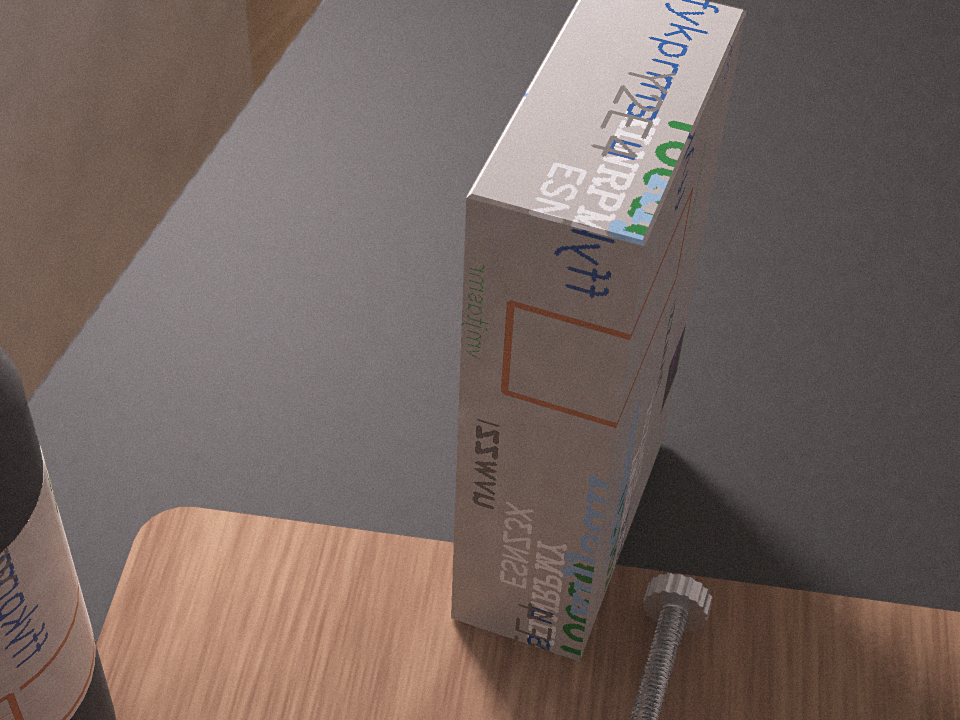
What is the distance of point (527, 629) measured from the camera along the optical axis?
439 millimetres

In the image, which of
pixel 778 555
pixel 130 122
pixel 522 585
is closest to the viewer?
pixel 522 585

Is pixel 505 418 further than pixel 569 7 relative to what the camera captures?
No

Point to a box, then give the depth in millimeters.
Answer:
(581, 307), 339 millimeters

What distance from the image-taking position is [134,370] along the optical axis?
0.515 meters

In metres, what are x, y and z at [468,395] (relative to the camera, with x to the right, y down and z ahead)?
(-0.003, 0.009, 0.375)

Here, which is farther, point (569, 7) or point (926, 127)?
point (569, 7)

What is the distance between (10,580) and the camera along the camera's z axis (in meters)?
0.330

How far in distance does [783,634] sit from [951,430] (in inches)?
4.17

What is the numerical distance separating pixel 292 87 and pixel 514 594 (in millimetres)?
273

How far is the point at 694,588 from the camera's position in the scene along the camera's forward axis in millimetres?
439

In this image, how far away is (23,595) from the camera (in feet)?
1.107

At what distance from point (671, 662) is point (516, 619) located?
45 millimetres

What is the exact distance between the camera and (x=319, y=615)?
0.450m

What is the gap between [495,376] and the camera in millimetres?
366

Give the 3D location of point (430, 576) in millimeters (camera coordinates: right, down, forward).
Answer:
(-15, 65, 460)

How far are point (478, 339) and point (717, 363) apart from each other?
7.33 inches

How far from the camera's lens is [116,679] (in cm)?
43.3
